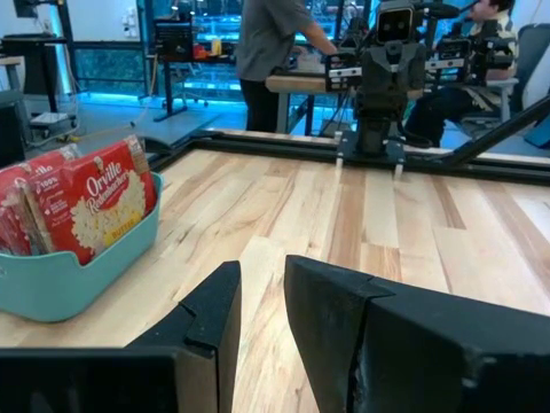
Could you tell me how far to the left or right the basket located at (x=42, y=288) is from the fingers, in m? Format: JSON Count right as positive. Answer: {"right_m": -0.159}
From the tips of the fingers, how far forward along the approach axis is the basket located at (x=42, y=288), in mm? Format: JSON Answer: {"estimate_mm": 163}
